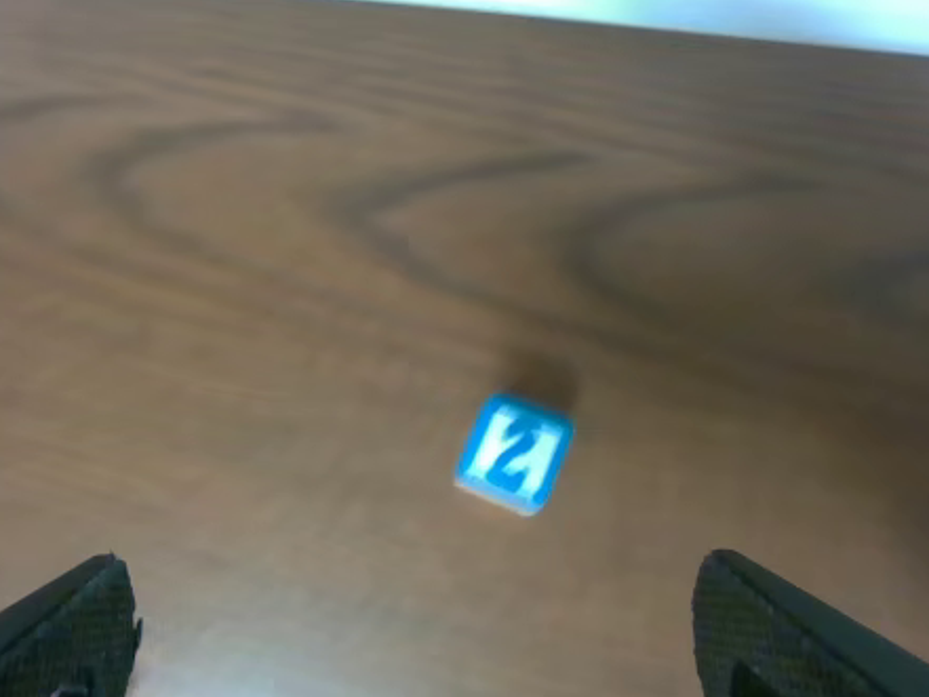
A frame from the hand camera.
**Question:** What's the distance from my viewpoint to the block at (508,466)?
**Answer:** Roughly 22.1 centimetres.

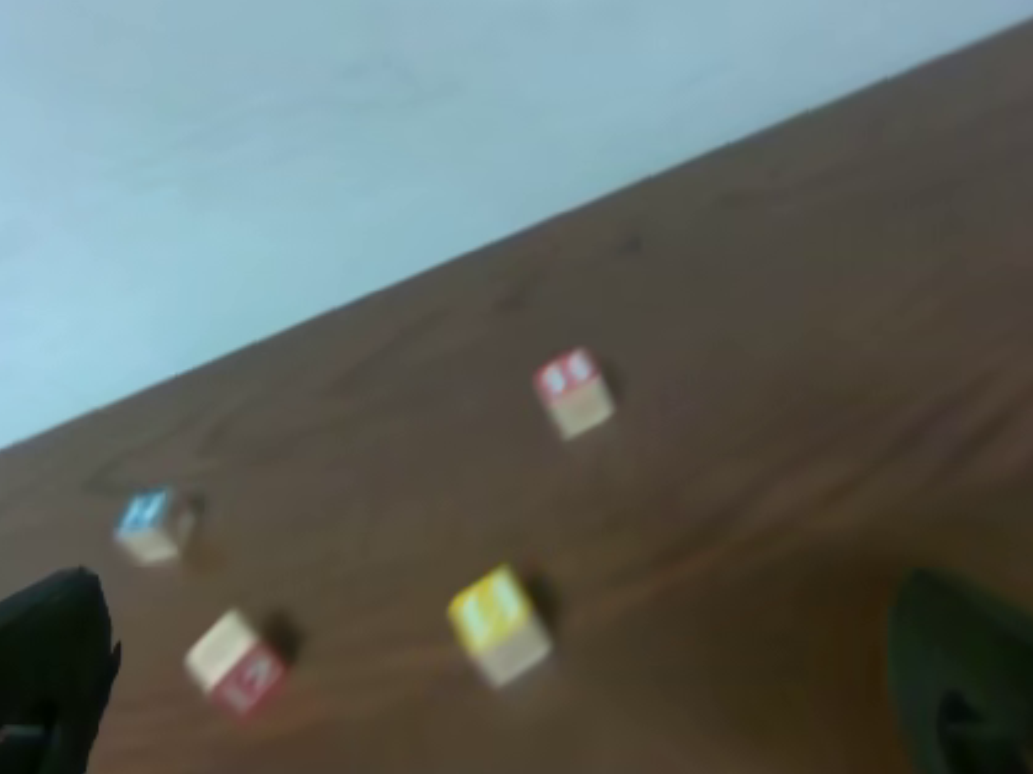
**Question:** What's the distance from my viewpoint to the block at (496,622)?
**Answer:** Roughly 34.2 centimetres.

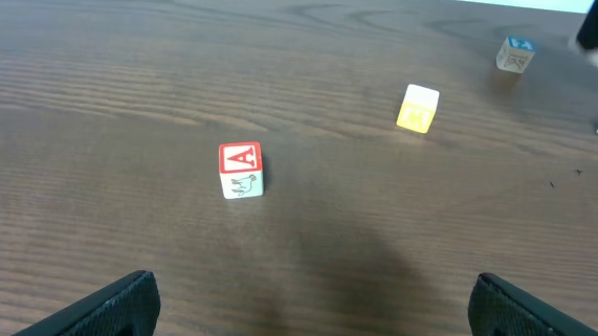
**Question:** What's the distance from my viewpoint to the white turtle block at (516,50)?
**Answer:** Roughly 39.6 centimetres.

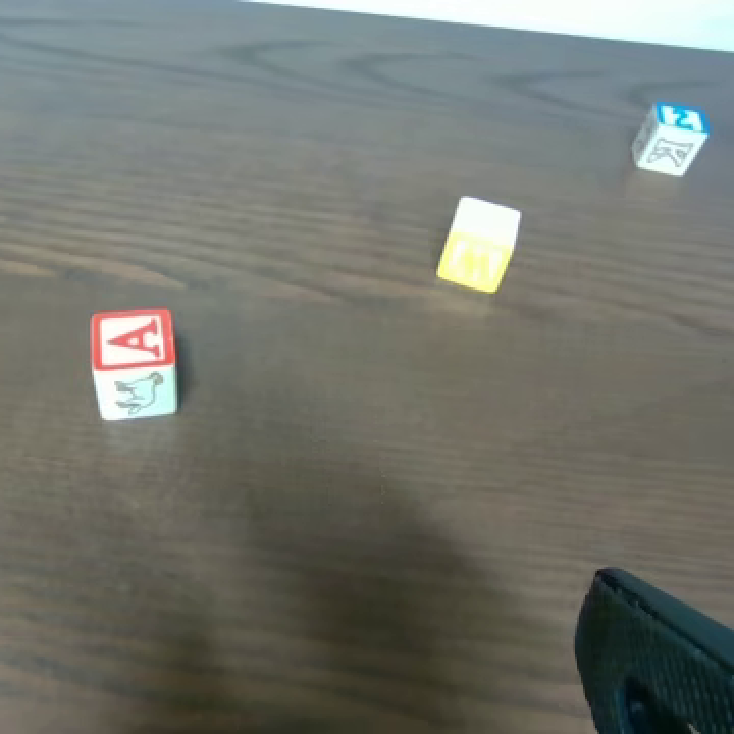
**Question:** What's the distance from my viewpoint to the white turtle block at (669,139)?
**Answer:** Roughly 39.9 centimetres.

